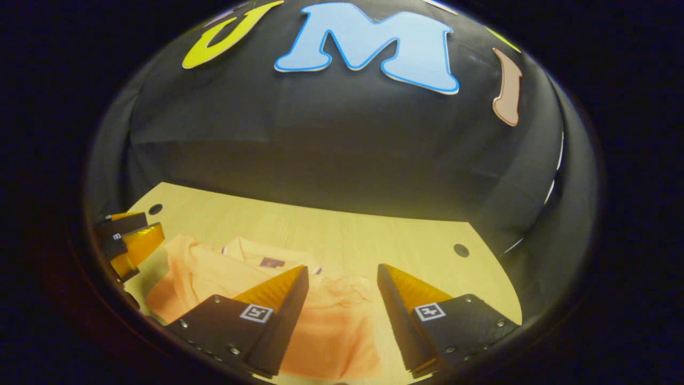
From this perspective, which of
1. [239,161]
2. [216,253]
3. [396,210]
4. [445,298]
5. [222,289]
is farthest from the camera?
[396,210]

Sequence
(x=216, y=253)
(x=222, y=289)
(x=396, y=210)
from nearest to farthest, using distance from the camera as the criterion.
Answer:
(x=222, y=289)
(x=216, y=253)
(x=396, y=210)

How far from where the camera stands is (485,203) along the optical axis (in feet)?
1.366

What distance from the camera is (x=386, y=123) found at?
0.290 meters

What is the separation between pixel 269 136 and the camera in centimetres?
30.1

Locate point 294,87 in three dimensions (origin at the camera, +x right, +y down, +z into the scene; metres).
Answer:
(-0.089, -0.231, 0.249)

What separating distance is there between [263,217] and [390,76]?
0.418m

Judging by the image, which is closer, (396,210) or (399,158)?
(399,158)

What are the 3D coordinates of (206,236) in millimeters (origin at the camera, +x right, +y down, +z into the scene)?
(-273, 88, 253)

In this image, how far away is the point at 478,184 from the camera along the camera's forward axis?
0.375 meters

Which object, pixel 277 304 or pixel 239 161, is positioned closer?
pixel 277 304

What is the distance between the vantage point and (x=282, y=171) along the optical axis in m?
0.348

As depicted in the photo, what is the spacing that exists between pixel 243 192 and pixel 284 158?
15.7 cm

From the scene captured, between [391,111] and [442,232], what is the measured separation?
368mm

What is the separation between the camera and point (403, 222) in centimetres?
42.0

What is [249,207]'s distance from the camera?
1.182 ft

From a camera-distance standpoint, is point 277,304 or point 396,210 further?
point 396,210

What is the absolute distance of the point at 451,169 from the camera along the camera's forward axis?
0.349 meters

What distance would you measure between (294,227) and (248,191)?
0.164 metres

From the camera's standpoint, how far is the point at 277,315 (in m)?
0.065

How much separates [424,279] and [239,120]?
20.48 inches

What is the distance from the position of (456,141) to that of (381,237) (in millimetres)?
303

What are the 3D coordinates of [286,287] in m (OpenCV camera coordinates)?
(-0.039, 0.072, 0.099)
